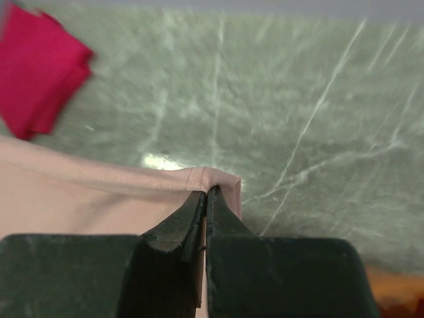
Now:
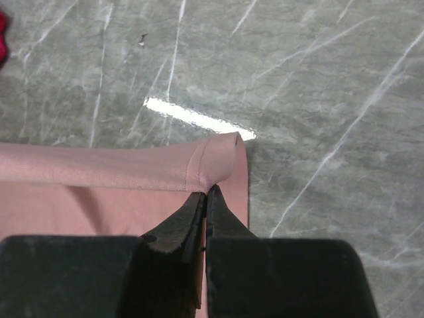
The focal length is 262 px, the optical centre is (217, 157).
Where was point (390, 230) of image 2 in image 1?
[363, 136]
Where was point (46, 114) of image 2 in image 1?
[122, 106]
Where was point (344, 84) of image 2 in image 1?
[321, 62]
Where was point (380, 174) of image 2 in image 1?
[350, 106]
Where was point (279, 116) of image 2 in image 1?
[288, 84]
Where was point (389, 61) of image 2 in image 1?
[342, 49]
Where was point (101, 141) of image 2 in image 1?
[167, 117]
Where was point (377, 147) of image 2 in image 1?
[346, 92]
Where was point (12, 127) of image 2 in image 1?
[92, 119]
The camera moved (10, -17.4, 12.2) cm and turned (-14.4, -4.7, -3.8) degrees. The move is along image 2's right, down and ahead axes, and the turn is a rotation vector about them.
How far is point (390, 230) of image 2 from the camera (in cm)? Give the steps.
In image 1: (363, 136)
Lens distortion: small
Without the rotation = (363, 136) rotated by (14.4, 4.7, 3.8) degrees = (405, 76)
Shift in y = 76 - 230 = -154 px
Pixels from centre = 76 - 157 = -81 px
Depth = (focal length * move down - pixels from centre * move ahead) / shift = (262 * (-17.4) - (-81) * 12.2) / (-154) = (-4558.8 - (-988.2)) / (-154) = -3570.6 / (-154) = 23.2 cm
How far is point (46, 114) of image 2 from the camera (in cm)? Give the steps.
In image 1: (122, 106)
Lens distortion: small
Without the rotation = (122, 106) rotated by (14.4, 4.7, 3.8) degrees = (145, 29)
Shift in x = 145 - 46 = 99 px
Pixels from centre = 145 - 217 = -72 px
Depth = (focal length * move right - pixels from centre * move ahead) / shift = (262 * 10 - (-72) * 12.2) / 99 = (2620 - (-878.4)) / 99 = 3498.4 / 99 = 35.3 cm
